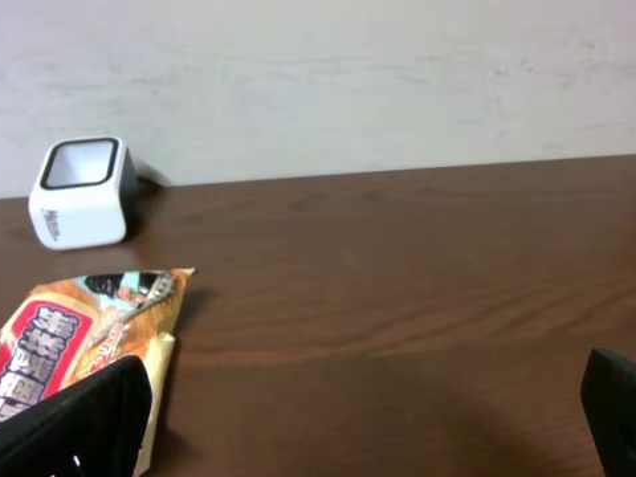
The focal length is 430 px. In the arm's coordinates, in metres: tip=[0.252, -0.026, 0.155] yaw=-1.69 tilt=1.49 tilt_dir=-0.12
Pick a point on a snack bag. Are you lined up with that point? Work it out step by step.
Snack bag: at (92, 318)
Spot straight below the gripper: below the image
Offset right in the image ≈ -0.189 m
Offset up in the image ≈ 0.162 m
Image right, in the arm's axes = (cos(yaw), sin(yaw)) = (cos(-1.69), sin(-1.69)) = (-0.119, -0.993)
Image up, in the arm's axes = (-sin(yaw), cos(yaw)) = (0.993, -0.119)
Move = offset right × image right + offset up × image up = -0.189 × (-0.119, -0.993) + 0.162 × (0.993, -0.119) = (0.183, 0.168) m
Target = tip + move = (0.252, -0.026) + (0.183, 0.168) = (0.435, 0.142) m
Length of the move = √(0.183² + 0.168²) = 0.248 m
Lined up (within 0.02 m)? 0.248 ≥ 0.02, so no
